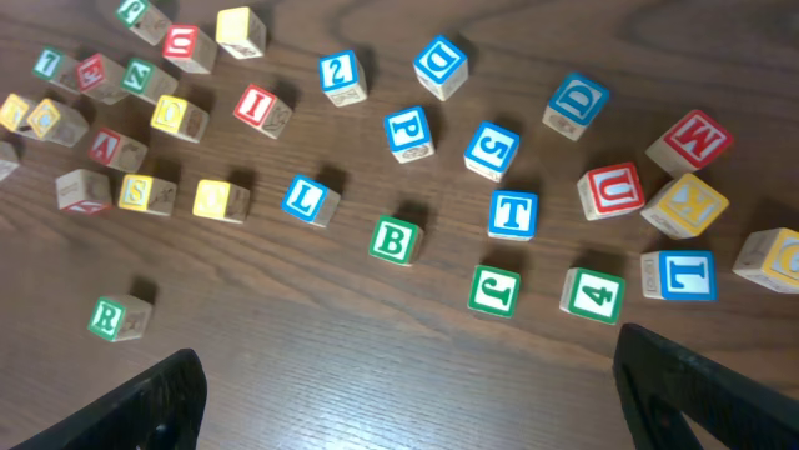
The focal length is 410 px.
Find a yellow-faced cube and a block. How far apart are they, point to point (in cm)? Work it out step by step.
Yellow-faced cube: pixel (222, 199), depth ≈ 32.5 cm
Block: pixel (687, 205), depth ≈ 25.4 cm
Difference in the image plane ≈ 32.4 cm
Depth difference = 32.5 - 25.4 = 7.1 cm
Straight-line distance = √(difference in the image plane² + depth difference²) = √(32.4² + 7.1²) = 33.2 cm
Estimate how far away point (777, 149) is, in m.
0.276
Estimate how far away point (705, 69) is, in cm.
29.2
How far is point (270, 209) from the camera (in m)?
0.349
